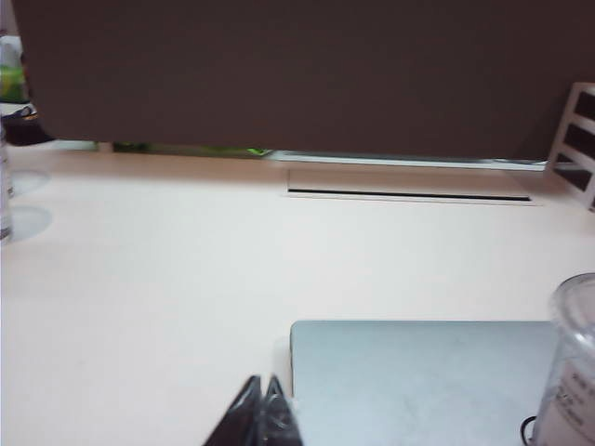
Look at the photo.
The depth at the spot at (222, 350) is thirty-four centimetres.
Weighing the spot at (463, 343) against the spot at (158, 50) for camera distance, the nearer is the spot at (463, 343).
Weighing the spot at (246, 50) against the spot at (2, 274) for camera distance, the nearer is the spot at (2, 274).
From the viewpoint of this photo, the spot at (423, 284) is forty-four centimetres away.
The distance from the spot at (423, 284) to the spot at (158, 50) is fifty-two centimetres.
The spot at (501, 45) lies at roughly sixty-five centimetres from the camera.
